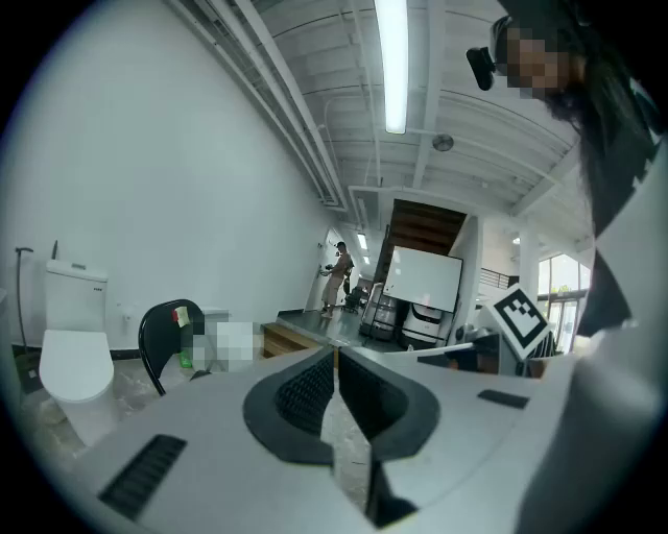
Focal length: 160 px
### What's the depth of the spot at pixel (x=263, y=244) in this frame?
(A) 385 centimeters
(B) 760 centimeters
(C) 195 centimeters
C

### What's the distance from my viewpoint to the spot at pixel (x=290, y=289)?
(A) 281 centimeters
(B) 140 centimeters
A

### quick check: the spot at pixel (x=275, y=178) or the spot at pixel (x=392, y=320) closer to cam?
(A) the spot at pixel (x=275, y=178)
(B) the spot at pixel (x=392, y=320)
A

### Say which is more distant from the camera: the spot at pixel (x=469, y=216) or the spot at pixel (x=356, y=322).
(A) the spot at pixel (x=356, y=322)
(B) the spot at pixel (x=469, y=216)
A

